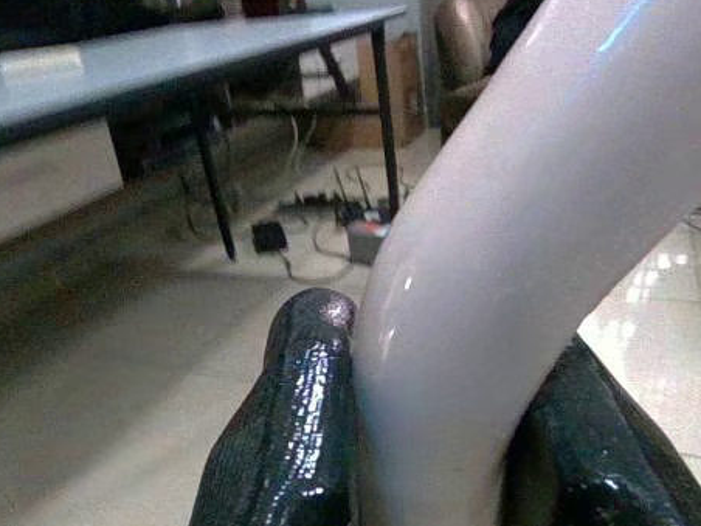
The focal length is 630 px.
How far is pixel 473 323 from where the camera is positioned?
0.062m

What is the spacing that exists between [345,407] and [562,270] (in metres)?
0.027

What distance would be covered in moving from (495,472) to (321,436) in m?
0.023

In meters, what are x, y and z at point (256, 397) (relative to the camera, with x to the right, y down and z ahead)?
(-0.010, 0.015, 0.069)

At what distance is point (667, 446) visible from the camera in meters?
0.062

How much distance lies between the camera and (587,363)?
7.2 centimetres

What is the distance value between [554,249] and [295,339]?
0.109ft

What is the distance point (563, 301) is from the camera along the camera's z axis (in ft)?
0.201

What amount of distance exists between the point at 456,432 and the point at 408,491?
0.010 m

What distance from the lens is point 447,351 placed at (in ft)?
0.207

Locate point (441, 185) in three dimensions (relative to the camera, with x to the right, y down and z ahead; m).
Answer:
(0.009, -0.008, 0.064)

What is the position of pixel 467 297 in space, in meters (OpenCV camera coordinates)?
(0.012, 0.003, 0.061)

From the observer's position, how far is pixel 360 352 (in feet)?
0.234

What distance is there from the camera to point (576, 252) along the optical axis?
0.193 ft

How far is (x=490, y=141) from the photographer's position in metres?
0.061

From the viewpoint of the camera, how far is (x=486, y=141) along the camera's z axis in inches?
2.41
